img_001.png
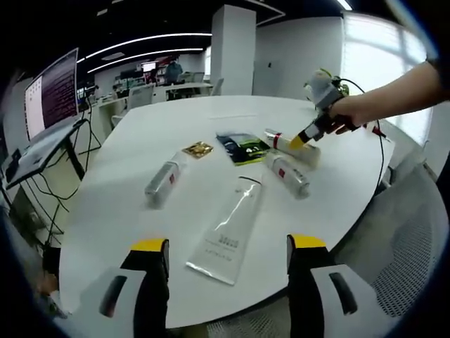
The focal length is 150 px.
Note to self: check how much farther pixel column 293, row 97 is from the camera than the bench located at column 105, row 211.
248.5 centimetres.
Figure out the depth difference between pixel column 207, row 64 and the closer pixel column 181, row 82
203.8 centimetres.
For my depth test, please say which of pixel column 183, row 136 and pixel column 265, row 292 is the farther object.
Pixel column 183, row 136.
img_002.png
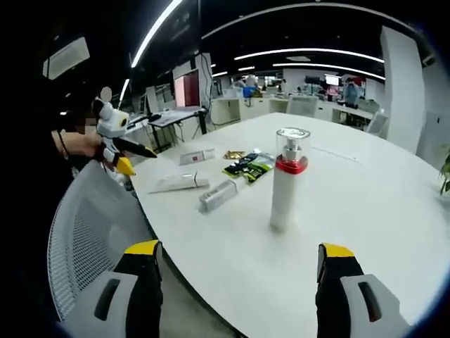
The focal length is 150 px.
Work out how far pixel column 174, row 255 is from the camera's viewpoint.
21.6 centimetres.
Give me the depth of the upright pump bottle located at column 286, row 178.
18.2 centimetres.
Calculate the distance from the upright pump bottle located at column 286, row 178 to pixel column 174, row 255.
21.9 centimetres.
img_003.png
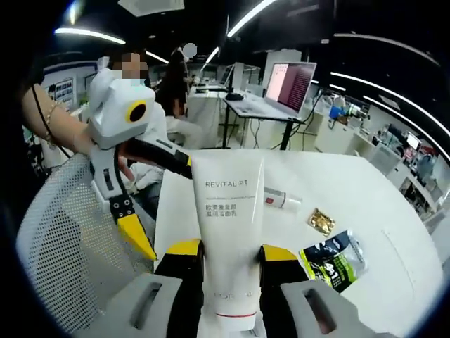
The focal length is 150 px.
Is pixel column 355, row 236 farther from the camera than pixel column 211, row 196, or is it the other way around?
Pixel column 355, row 236.
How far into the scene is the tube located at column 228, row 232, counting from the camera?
10.1 centimetres.
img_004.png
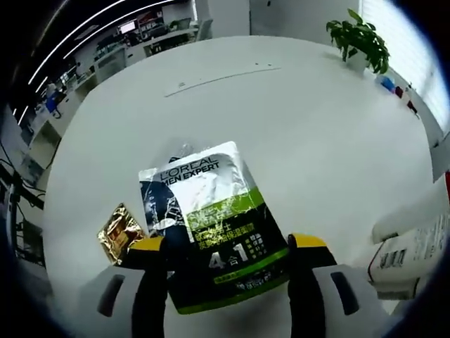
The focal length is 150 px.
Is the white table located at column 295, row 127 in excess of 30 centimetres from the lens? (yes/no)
No.
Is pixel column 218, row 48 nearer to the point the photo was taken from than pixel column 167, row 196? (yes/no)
No.
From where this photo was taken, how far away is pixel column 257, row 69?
29.6 centimetres.
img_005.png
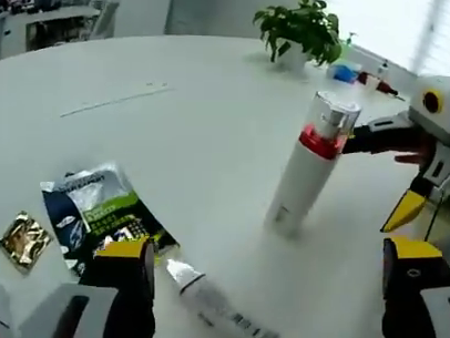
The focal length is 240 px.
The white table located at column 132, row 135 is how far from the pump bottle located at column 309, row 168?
28.5 centimetres.
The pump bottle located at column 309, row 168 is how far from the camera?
20.1 centimetres.
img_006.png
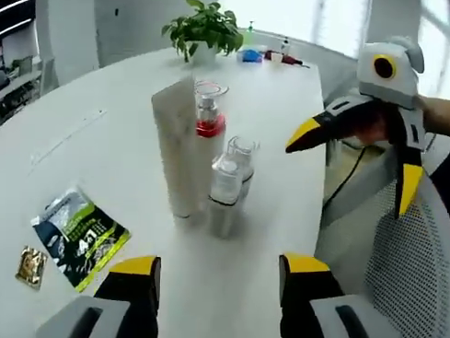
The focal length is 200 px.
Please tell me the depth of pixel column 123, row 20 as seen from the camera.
213.1 centimetres.
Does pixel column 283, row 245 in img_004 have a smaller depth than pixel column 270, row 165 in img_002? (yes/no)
Yes.
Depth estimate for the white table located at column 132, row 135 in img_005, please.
36.4 centimetres.
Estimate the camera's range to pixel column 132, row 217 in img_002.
29.1 centimetres.
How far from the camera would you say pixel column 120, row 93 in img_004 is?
31.8 centimetres.
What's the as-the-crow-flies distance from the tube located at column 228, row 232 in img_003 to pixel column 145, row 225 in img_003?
19.7 centimetres.
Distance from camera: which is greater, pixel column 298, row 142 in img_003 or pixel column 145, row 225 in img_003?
Pixel column 298, row 142 in img_003.
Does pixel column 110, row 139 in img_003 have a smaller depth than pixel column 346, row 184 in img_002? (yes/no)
Yes.
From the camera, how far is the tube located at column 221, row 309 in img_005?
16.5 centimetres.
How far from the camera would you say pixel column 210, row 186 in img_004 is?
14.6 centimetres.
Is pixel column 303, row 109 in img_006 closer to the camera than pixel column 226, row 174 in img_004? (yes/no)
No.
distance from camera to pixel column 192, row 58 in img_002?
56.3 centimetres.
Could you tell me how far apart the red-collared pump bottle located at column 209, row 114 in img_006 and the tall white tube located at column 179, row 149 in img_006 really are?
5.7 centimetres.
